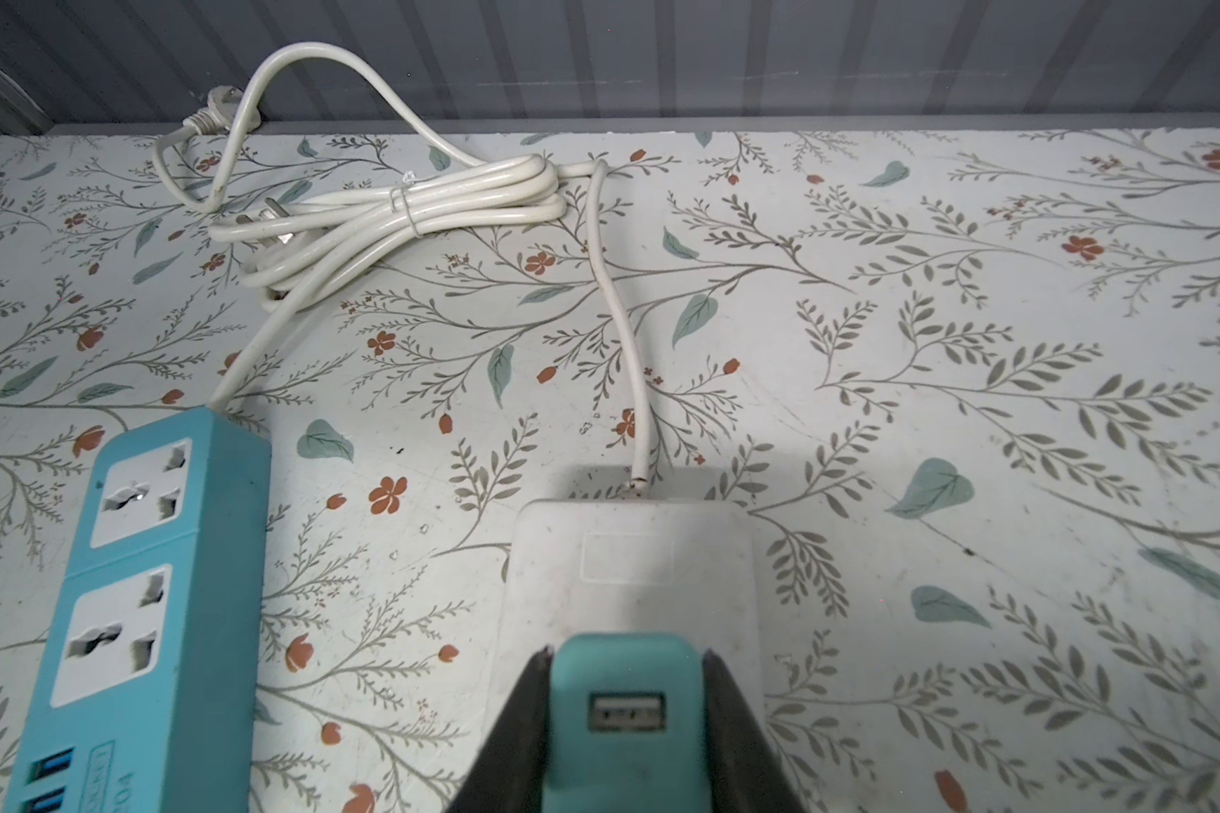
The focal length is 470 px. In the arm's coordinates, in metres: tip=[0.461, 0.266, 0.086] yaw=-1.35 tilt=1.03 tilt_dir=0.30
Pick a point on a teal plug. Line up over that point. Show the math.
Teal plug: pixel (626, 745)
Where the gripper would land: (623, 680)
Gap right in the image: about 0.003 m
Gap up in the image: about -0.009 m
Image right, in the arm's axes = (cos(yaw), sin(yaw)) = (cos(-1.35), sin(-1.35)) = (0.219, -0.976)
Image up, in the arm's axes = (-sin(yaw), cos(yaw)) = (0.976, 0.219)
Move = gap right * image right + gap up * image up = 0.003 * (0.219, -0.976) + (-0.009) * (0.976, 0.219) = (-0.008, -0.005) m
Goal = tip + move = (0.461, 0.266) + (-0.008, -0.005) = (0.453, 0.261) m
Length of the move = sqrt((-0.008)^2 + (-0.005)^2) = 0.009 m
Already lined up (within 0.02 m)? 0.009 < 0.02, so yes
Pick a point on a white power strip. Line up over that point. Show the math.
White power strip: pixel (637, 556)
Where the gripper would land: (623, 680)
Gap right in the image: about 0.000 m
Gap up in the image: about 0.036 m
Image right, in the arm's axes = (cos(yaw), sin(yaw)) = (cos(-1.35), sin(-1.35)) = (0.219, -0.976)
Image up, in the arm's axes = (-sin(yaw), cos(yaw)) = (0.976, 0.219)
Move = gap right * image right + gap up * image up = 0.000 * (0.219, -0.976) + 0.036 * (0.976, 0.219) = (0.035, 0.008) m
Goal = tip + move = (0.461, 0.266) + (0.035, 0.008) = (0.496, 0.274) m
Length of the move = sqrt(0.035^2 + 0.008^2) = 0.036 m
Already lined up (within 0.02 m)? 0.036 >= 0.02, so no
